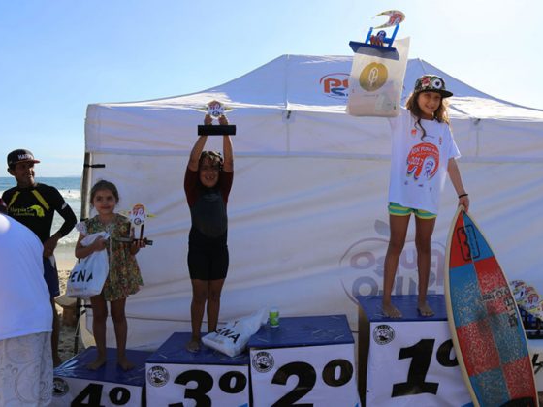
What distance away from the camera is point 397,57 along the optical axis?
270 centimetres

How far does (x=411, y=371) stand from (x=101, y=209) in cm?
221

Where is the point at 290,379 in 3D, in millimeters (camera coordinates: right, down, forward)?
(112, 1045, 2503)

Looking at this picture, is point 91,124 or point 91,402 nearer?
point 91,402

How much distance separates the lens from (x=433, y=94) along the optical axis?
267 cm

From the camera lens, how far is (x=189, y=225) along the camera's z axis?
3.49 m

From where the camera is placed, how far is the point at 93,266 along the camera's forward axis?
2623 millimetres

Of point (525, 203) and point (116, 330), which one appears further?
point (525, 203)

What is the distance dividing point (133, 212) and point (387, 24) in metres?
2.00

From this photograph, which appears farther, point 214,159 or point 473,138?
point 473,138

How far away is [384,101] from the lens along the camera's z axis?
270cm

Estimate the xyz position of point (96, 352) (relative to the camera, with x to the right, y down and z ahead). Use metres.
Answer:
(-1.25, 1.06, 3.03)

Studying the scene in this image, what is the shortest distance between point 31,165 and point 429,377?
10.2 ft

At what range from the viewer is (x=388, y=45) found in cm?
272

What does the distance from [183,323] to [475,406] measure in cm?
218

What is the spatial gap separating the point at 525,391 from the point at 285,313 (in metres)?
1.73

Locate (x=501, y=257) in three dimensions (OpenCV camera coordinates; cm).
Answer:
(195, 46, 355)

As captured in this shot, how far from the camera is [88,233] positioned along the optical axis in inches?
107

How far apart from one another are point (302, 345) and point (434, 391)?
2.95ft

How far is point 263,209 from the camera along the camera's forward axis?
3505 mm

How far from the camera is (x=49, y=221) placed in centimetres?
315
